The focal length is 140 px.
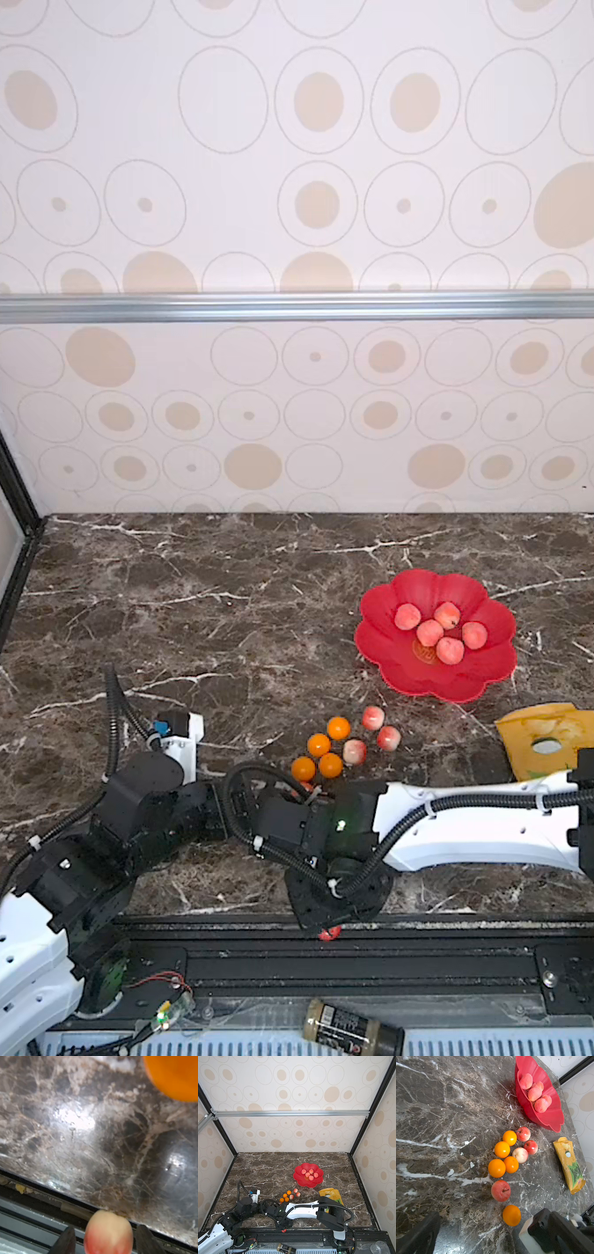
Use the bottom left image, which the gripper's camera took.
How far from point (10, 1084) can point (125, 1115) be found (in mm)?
61

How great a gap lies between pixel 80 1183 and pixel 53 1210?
0.05 metres

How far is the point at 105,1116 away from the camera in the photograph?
0.07m

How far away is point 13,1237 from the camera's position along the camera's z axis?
14.1 centimetres

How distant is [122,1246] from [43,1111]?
3.59 inches

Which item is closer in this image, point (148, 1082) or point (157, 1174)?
point (148, 1082)

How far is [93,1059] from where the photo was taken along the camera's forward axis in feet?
0.20

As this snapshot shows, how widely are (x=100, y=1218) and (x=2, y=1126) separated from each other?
8.4 cm

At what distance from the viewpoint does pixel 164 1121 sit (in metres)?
0.07

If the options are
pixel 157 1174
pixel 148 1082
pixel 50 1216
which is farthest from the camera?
pixel 50 1216

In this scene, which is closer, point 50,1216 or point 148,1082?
point 148,1082

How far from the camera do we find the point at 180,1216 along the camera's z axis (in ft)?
0.30

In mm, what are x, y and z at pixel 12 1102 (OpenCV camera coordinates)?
(-47, -27, 78)

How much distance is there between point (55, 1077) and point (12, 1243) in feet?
0.51

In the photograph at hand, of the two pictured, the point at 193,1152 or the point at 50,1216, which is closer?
the point at 193,1152

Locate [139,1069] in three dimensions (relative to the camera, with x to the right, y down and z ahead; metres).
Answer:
(0.018, -0.034, 0.058)

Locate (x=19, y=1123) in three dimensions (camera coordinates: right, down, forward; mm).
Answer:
(-47, -17, 84)

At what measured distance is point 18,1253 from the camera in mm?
147

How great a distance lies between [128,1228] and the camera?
9.7 cm

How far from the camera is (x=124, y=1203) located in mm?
96

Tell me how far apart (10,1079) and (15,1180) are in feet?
0.30

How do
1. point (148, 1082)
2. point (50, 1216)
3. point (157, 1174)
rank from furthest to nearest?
point (50, 1216) > point (157, 1174) > point (148, 1082)

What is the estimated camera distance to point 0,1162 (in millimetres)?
101
